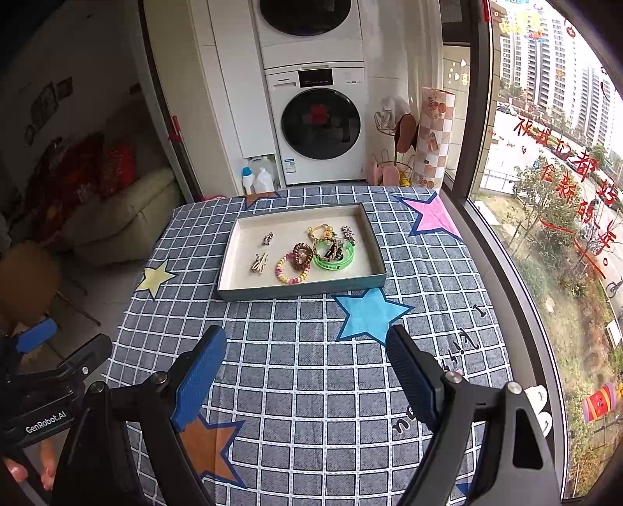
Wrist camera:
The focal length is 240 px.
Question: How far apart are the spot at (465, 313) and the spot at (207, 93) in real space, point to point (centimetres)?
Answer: 136 cm

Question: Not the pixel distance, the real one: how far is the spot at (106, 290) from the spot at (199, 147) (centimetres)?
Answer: 115 cm

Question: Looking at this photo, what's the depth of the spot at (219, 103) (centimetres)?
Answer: 107 cm

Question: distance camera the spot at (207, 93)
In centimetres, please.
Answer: 91 cm

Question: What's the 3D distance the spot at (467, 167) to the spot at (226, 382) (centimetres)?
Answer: 140 cm

